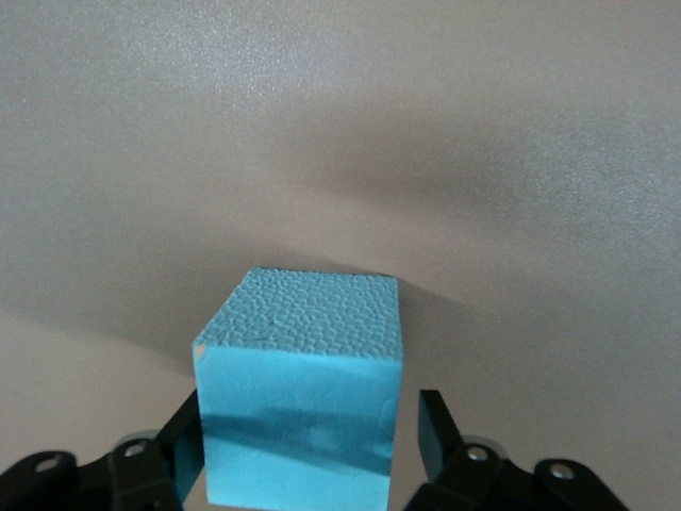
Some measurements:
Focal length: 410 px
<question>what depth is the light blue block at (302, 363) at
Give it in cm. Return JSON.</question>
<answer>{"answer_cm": 11.4}</answer>
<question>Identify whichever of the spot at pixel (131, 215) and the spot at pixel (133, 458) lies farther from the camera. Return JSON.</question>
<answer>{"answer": "spot at pixel (131, 215)"}</answer>
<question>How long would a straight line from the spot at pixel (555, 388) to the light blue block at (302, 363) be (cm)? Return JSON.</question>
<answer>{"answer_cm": 12.6}</answer>
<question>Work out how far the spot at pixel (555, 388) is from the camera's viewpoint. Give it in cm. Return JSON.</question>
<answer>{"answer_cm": 17.9}</answer>
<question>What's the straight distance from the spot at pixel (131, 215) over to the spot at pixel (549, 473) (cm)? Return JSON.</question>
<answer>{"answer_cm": 16.6}</answer>
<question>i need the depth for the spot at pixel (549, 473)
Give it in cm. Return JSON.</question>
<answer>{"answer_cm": 10.0}</answer>
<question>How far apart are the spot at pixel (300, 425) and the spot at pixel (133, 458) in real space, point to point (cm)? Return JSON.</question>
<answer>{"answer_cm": 4.4}</answer>
